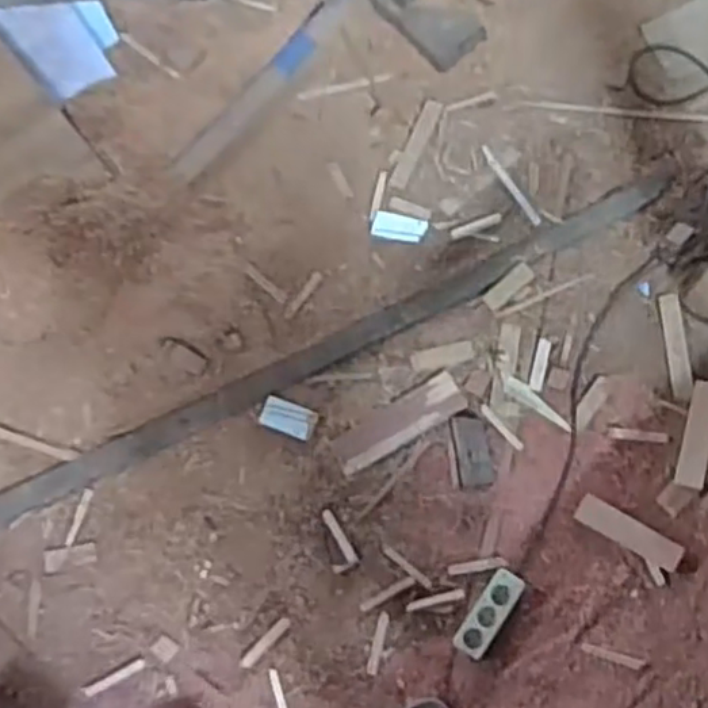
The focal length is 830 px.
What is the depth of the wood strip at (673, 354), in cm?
155.7
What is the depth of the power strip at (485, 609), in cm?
147.7
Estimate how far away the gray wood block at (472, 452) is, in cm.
157.4
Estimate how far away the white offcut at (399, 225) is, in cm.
165.6
